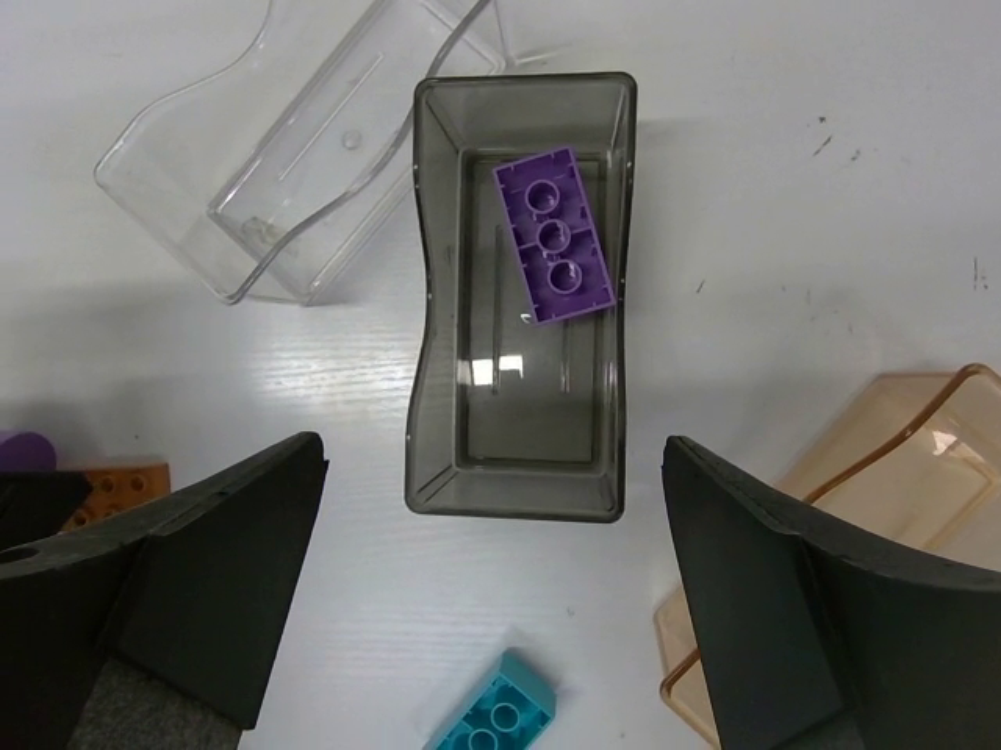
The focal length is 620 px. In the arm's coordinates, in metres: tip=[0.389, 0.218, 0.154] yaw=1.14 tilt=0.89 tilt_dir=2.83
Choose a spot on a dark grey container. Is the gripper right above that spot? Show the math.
Dark grey container: at (516, 421)
Spot straight below the gripper: (547, 414)
Offset right in the picture: about -0.014 m
Offset up in the picture: about -0.004 m
Picture right, in the arm's axes = (cos(yaw), sin(yaw)) = (cos(1.14), sin(1.14)) = (0.418, 0.909)
Picture up, in the arm's axes = (-sin(yaw), cos(yaw)) = (-0.909, 0.418)
Move = offset right * picture right + offset up * picture up = -0.014 * (0.418, 0.909) + (-0.004) * (-0.909, 0.418) = (-0.002, -0.014) m
Target = tip + move = (0.389, 0.218) + (-0.002, -0.014) = (0.387, 0.204) m
Length of the move = sqrt((-0.002)^2 + (-0.014)^2) = 0.014 m
Lined up (within 0.02 m)? 0.014 < 0.02, so yes
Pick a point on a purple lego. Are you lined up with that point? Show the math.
Purple lego: at (543, 196)
Spot straight below the gripper: (547, 414)
Offset right in the picture: about 0.003 m
Offset up in the picture: about 0.087 m
Picture right, in the arm's axes = (cos(yaw), sin(yaw)) = (cos(1.14), sin(1.14)) = (0.418, 0.909)
Picture up, in the arm's axes = (-sin(yaw), cos(yaw)) = (-0.909, 0.418)
Move = offset right * picture right + offset up * picture up = 0.003 * (0.418, 0.909) + 0.087 * (-0.909, 0.418) = (-0.078, 0.039) m
Target = tip + move = (0.389, 0.218) + (-0.078, 0.039) = (0.311, 0.257) m
Length of the move = sqrt((-0.078)^2 + 0.039^2) = 0.087 m
Lined up (within 0.02 m)? 0.087 >= 0.02, so no
